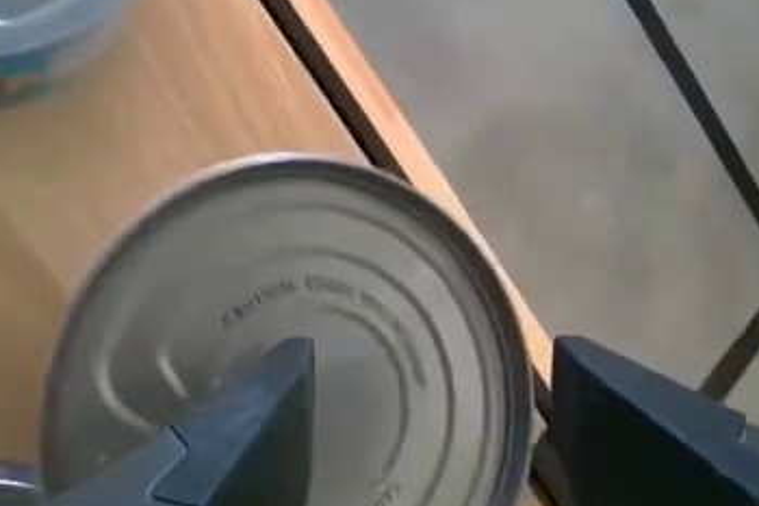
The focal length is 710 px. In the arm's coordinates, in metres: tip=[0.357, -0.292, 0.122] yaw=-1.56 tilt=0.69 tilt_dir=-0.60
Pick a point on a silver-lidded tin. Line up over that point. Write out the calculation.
Silver-lidded tin: pixel (369, 374)
Going straight down, the gripper lands at: (398, 367)
Error right in the picture ≈ -0.005 m
Error up in the picture ≈ -0.001 m
Picture right, in the arm's axes = (cos(yaw), sin(yaw)) = (cos(-1.56), sin(-1.56)) = (0.011, -1.000)
Picture up, in the arm's axes = (-sin(yaw), cos(yaw)) = (1.000, 0.011)
Move = error right · picture right + error up · picture up = -0.005 · (0.011, -1.000) + (-0.001) · (1.000, 0.011) = (-0.001, 0.005) m
New position = tip + move = (0.357, -0.292) + (-0.001, 0.005) = (0.356, -0.287) m
Distance to move = √((-0.001)² + 0.005²) = 0.005 m
Lined up before the move (within 0.02 m)? 0.005 < 0.02, so yes
